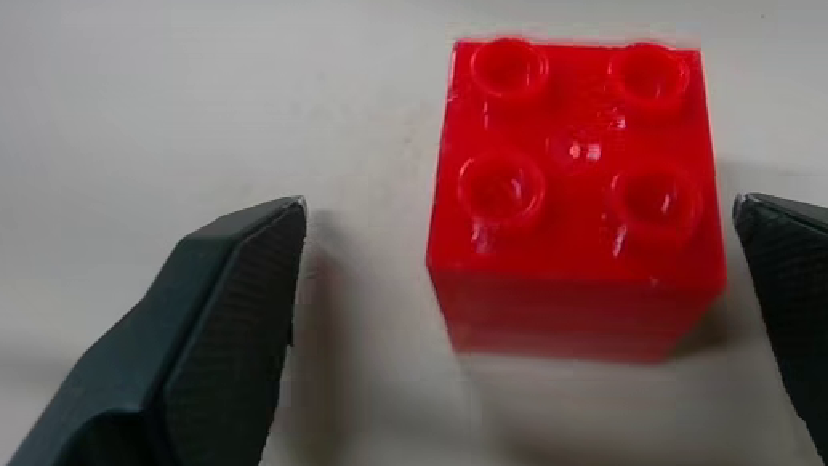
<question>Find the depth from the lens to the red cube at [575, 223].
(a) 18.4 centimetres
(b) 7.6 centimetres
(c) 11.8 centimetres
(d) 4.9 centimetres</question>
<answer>b</answer>
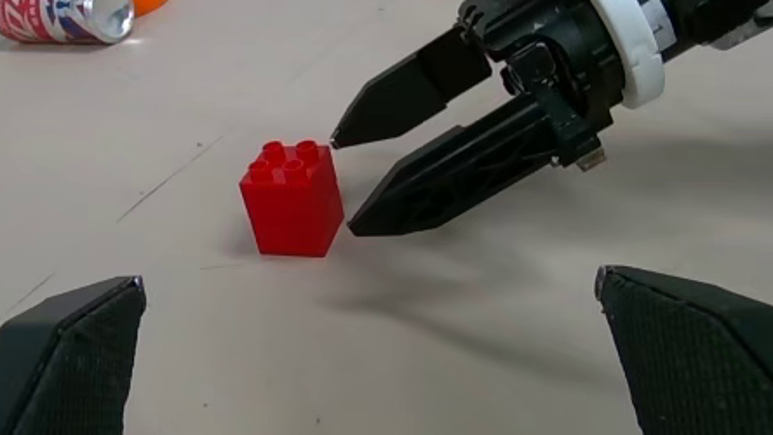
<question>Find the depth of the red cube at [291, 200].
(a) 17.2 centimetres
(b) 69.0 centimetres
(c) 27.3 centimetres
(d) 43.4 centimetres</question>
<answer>c</answer>
